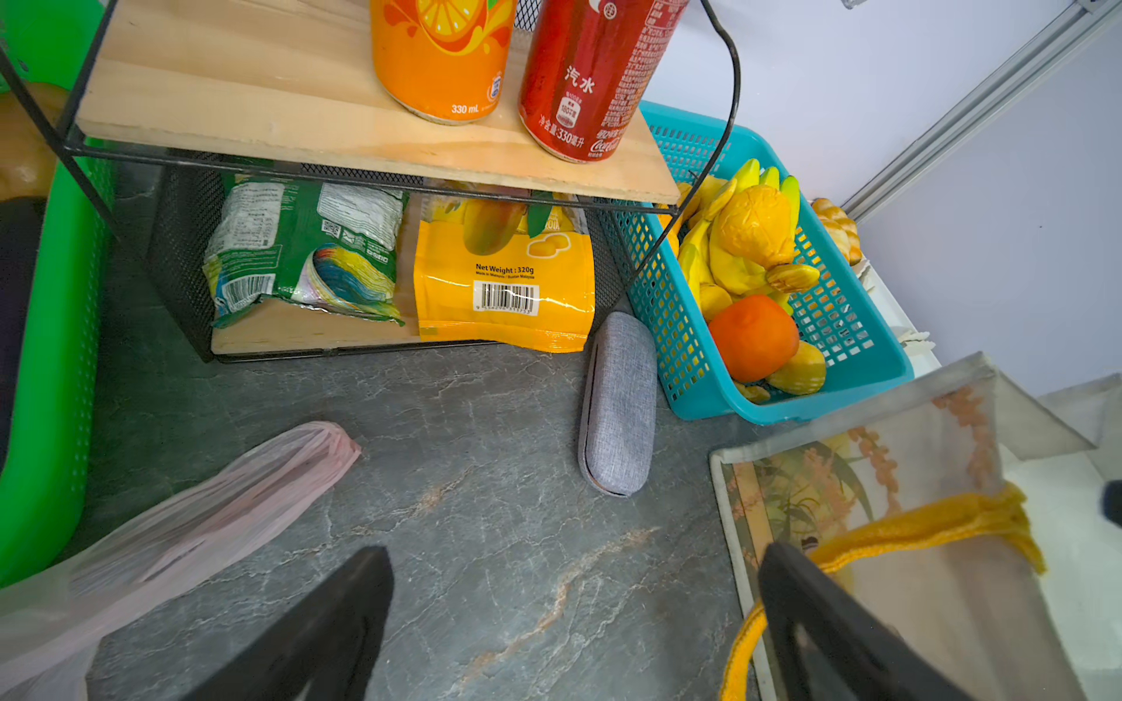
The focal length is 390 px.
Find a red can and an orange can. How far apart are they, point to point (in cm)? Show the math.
Red can: pixel (598, 49), depth ≈ 18.5 cm
Orange can: pixel (442, 42), depth ≈ 17.4 cm
Offset in the image plane ≈ 7.0 cm
Depth offset = 18.5 - 17.4 = 1.1 cm
Distance = √(offset in the image plane² + depth offset²) = √(7.0² + 1.1²) = 7.1 cm
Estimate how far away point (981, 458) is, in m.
0.188
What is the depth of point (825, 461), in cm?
27.7
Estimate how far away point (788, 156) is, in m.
0.614
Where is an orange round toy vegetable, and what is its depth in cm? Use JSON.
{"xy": [754, 329], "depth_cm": 34.7}
